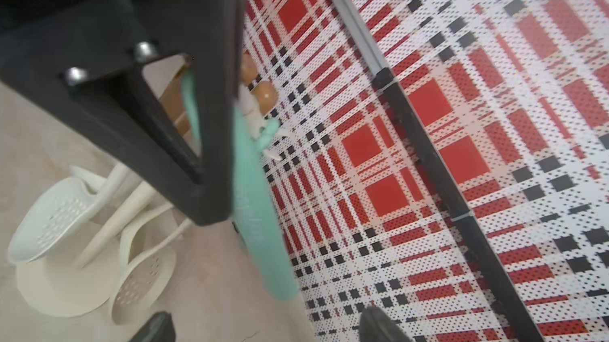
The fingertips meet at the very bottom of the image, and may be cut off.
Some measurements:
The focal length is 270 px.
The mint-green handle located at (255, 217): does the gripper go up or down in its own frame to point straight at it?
Up.
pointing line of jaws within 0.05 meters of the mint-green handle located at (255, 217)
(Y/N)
Y.
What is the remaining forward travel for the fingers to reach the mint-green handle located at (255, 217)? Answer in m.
0.035 meters.
